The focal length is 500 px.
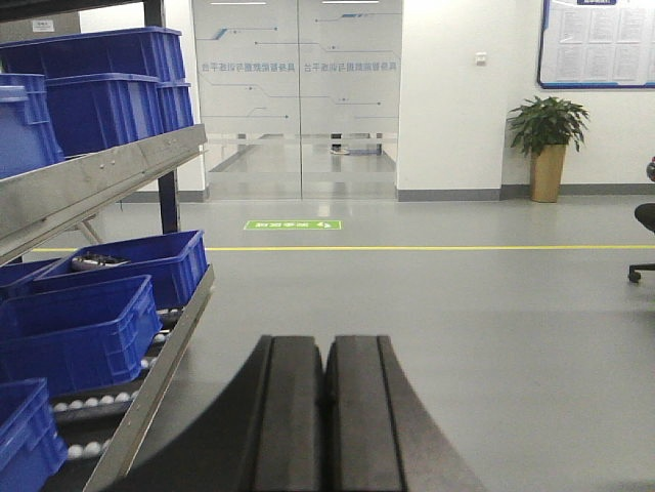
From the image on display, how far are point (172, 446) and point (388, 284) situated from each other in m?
2.732

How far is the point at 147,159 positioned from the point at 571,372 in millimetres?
1675

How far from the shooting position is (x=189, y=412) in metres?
1.667

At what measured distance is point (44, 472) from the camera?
0.908 m

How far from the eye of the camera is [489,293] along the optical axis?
2.622 m

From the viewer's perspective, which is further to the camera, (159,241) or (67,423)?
(159,241)

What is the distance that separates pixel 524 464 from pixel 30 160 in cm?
144.3

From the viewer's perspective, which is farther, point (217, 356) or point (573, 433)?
point (217, 356)

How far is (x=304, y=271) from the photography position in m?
2.983

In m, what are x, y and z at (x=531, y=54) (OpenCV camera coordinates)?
(2.002, -1.575, 4.720)

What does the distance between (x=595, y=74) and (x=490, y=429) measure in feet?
14.134

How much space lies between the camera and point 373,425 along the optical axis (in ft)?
0.286

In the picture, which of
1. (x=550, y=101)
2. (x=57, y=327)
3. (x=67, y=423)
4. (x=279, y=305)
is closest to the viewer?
(x=67, y=423)

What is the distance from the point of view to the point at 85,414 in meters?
1.108

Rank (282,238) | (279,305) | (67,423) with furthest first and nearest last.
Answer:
(282,238)
(279,305)
(67,423)

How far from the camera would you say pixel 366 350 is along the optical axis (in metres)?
0.109

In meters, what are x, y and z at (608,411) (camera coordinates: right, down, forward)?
(0.954, 0.614, 1.655)

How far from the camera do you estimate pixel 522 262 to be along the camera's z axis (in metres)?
3.087

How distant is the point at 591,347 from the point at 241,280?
68.51 inches

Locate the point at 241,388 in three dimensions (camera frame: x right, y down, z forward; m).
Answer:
(-0.015, 0.032, 0.097)

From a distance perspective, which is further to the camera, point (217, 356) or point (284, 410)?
point (217, 356)

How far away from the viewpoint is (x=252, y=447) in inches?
3.24

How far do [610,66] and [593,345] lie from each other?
3.675 meters
